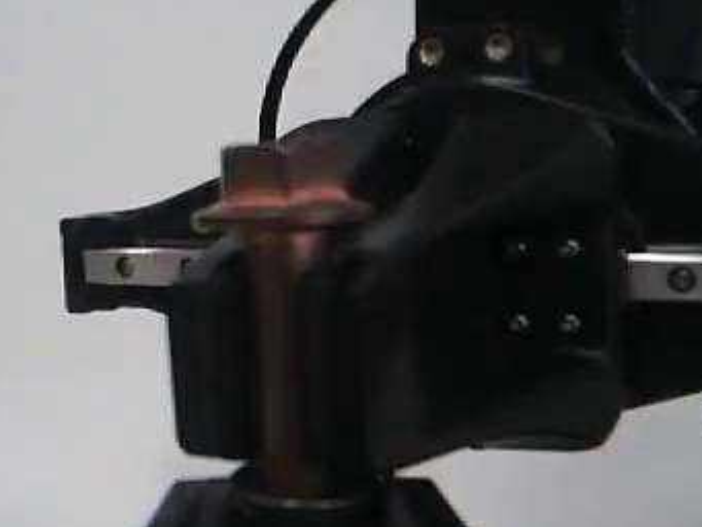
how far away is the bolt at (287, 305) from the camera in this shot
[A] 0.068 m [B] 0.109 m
B
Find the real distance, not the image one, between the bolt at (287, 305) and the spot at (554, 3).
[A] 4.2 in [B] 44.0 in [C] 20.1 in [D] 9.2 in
A
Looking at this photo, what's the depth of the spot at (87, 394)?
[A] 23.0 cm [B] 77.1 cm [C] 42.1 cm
B
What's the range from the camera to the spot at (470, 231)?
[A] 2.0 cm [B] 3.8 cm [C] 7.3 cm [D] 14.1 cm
D
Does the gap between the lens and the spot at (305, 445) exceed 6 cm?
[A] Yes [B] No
A
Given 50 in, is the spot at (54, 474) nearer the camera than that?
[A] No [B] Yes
B
